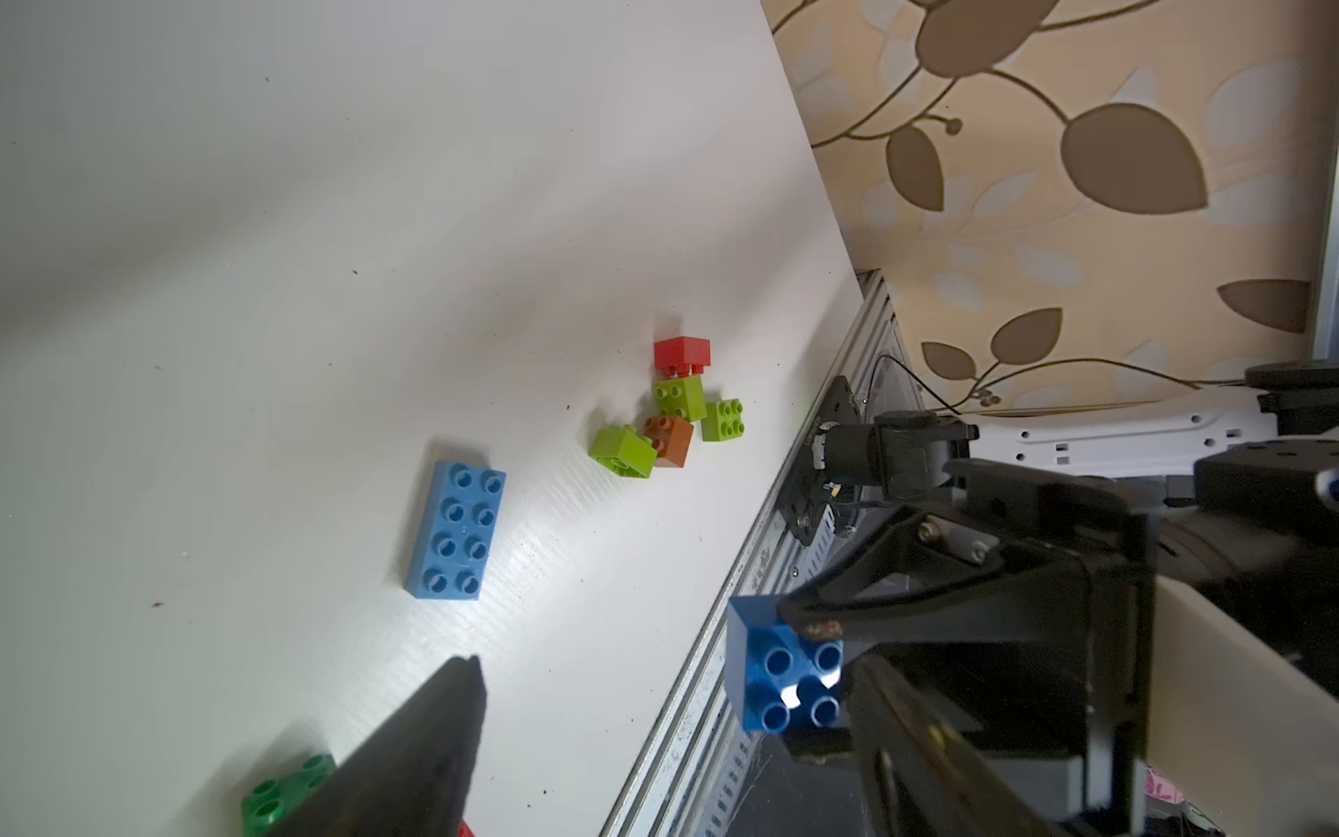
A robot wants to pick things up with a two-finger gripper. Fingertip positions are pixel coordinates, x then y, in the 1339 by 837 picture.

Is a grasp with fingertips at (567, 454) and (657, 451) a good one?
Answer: No

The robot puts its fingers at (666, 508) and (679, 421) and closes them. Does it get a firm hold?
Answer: No

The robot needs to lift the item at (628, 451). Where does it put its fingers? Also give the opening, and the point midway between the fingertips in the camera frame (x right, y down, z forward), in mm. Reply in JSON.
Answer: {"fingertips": [[604, 482], [629, 419]], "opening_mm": 46, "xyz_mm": [-35, 22, 323]}

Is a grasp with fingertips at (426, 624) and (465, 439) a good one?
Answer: Yes

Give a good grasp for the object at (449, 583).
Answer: [[399, 522], [501, 534]]

